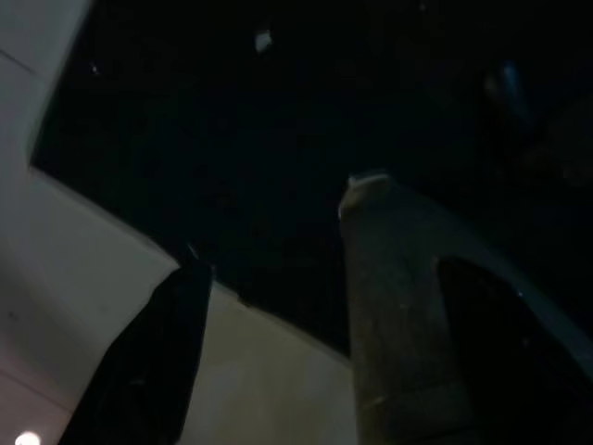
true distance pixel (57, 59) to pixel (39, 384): 0.641 m
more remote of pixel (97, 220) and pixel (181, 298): pixel (97, 220)
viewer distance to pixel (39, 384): 0.774 m
